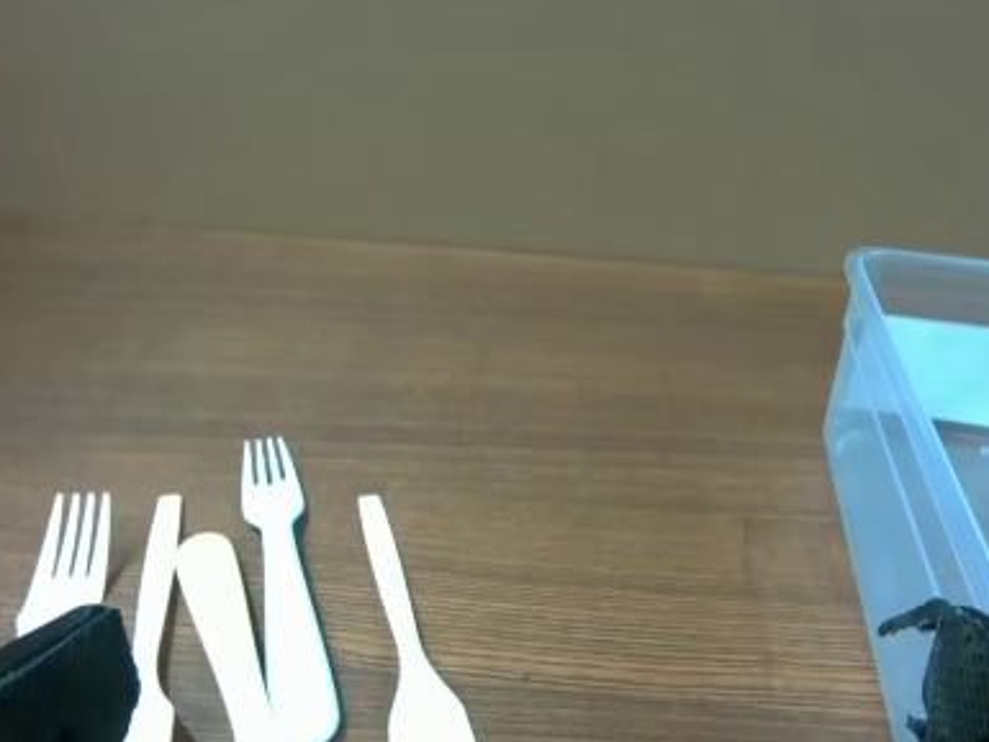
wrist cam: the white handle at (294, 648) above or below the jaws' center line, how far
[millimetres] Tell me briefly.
Looks like 150 millimeters down.
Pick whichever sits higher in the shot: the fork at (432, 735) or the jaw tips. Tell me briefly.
In the shot, the jaw tips appear higher than the fork at (432, 735).
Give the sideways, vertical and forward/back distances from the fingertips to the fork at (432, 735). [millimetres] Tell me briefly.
Should be 32 millimeters left, 158 millimeters down and 116 millimeters forward.
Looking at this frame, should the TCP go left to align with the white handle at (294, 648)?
yep
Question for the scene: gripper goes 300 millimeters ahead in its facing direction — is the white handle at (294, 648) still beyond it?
nope
